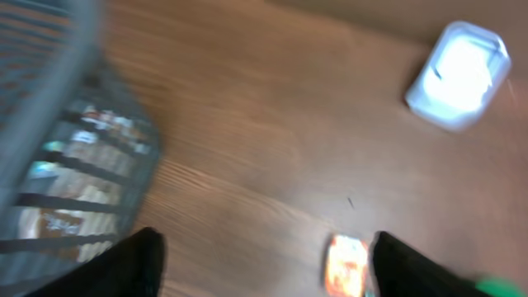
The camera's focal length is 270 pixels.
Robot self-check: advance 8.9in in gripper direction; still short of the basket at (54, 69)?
No
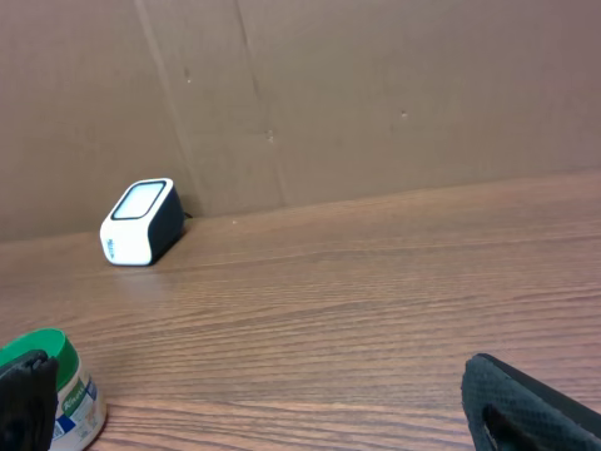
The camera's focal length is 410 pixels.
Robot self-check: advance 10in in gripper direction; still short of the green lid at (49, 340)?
No
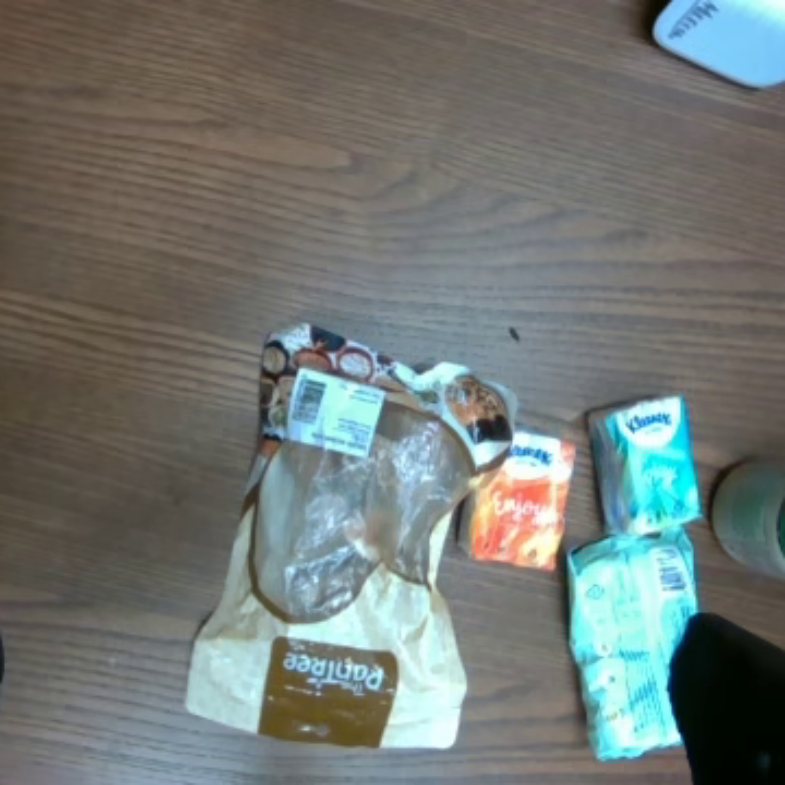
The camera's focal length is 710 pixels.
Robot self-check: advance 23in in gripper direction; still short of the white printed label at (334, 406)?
No
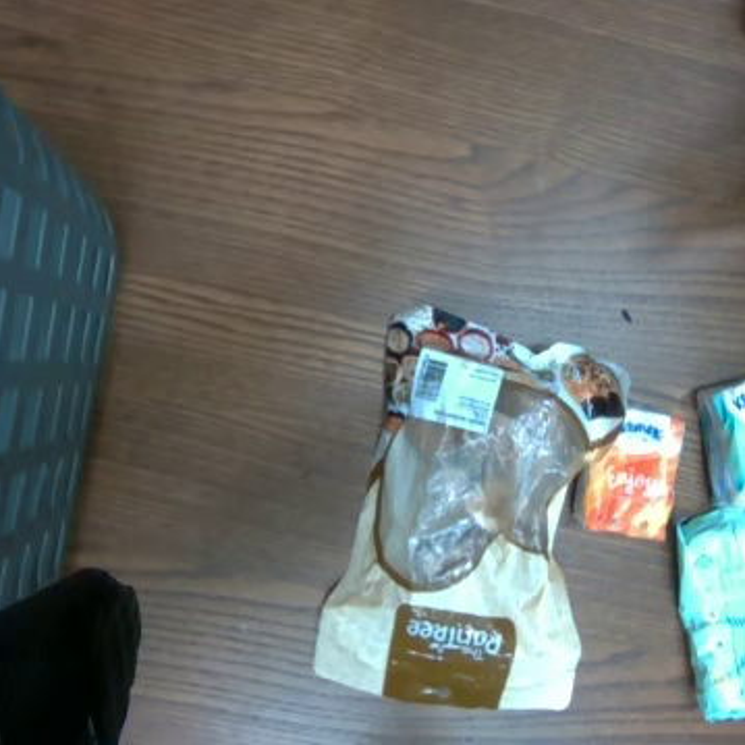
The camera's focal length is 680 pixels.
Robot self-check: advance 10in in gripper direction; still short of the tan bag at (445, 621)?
No
